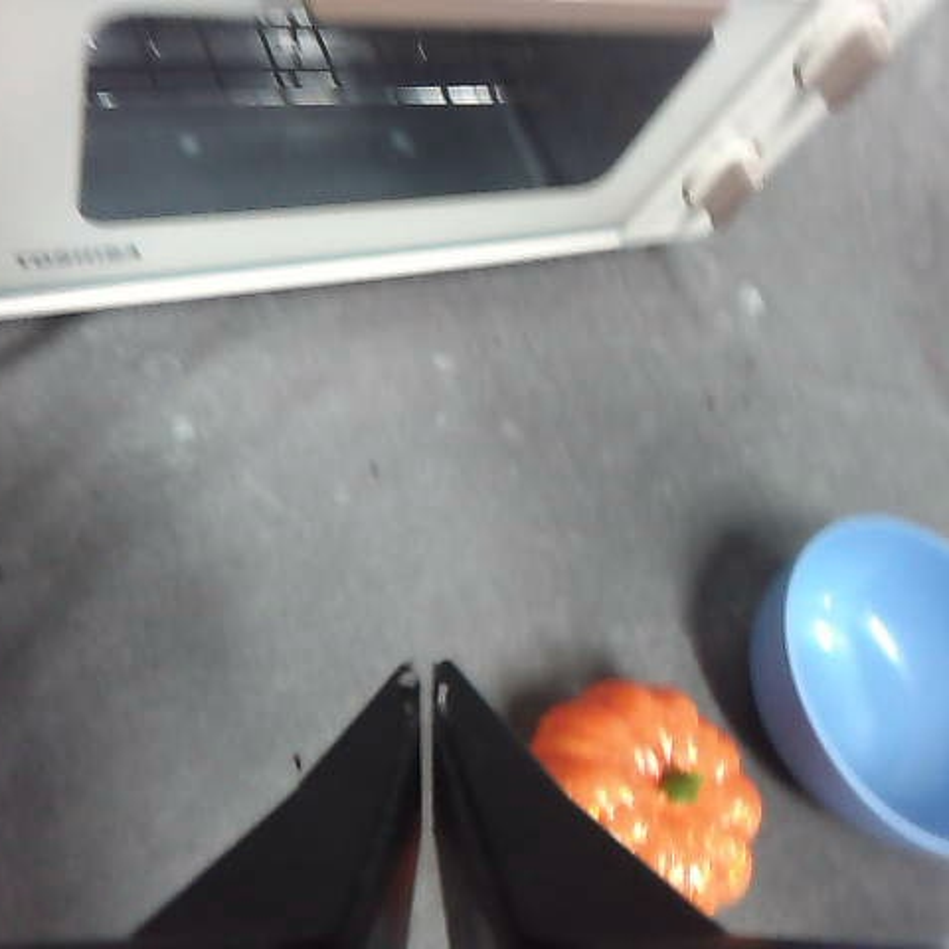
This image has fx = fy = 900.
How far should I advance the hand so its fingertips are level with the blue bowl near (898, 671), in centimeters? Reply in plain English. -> Roughly 25.4 cm ahead of the tips.
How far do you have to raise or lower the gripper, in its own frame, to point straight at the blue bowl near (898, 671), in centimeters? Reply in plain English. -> It's 16.0 cm down in the gripper's frame.
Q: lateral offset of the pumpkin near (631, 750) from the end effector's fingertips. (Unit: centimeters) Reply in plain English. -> 6.7 cm to the right, roughly.
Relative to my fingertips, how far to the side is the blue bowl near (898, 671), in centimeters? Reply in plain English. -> 21.6 cm to the right or so.
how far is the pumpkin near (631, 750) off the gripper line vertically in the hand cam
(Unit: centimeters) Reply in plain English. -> About 12.1 cm down.
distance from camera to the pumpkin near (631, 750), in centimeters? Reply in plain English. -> Roughly 30.1 cm.
